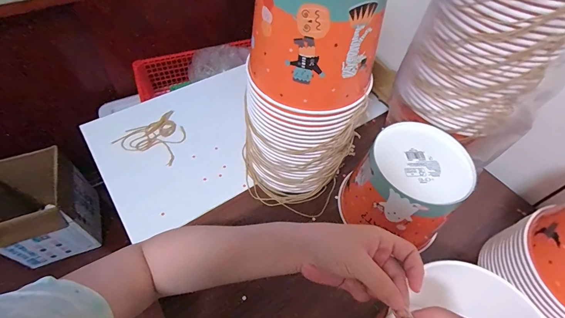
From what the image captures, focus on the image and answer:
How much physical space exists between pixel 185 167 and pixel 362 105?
31.3 cm

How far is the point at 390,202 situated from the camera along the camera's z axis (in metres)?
0.378

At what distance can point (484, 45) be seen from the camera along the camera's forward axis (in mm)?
331

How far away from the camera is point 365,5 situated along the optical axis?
0.903 feet

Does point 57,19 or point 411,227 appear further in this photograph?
point 57,19

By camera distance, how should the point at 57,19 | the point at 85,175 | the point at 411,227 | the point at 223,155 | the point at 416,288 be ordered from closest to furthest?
the point at 416,288
the point at 411,227
the point at 223,155
the point at 57,19
the point at 85,175

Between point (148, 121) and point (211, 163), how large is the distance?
0.149m

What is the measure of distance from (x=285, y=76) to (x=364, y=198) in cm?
20.3

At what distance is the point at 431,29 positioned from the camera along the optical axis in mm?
373

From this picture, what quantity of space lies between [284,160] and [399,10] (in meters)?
0.455

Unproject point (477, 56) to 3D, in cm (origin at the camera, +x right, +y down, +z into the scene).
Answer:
(22.3, -11.7, 34.3)

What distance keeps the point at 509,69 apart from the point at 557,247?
20.5 centimetres

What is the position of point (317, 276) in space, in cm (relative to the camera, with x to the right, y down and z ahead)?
(3.4, 11.5, 29.3)

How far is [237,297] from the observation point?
401 millimetres

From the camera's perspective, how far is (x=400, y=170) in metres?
0.387

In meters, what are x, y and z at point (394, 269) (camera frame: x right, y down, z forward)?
(0.106, 0.104, 0.284)

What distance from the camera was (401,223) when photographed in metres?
0.392

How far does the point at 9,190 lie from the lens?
0.929 m

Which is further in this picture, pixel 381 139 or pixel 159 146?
pixel 159 146

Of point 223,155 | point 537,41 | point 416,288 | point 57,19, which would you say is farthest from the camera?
point 57,19

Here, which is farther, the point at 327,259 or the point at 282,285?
the point at 282,285

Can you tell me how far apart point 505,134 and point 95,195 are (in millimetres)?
1356

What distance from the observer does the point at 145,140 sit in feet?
1.771
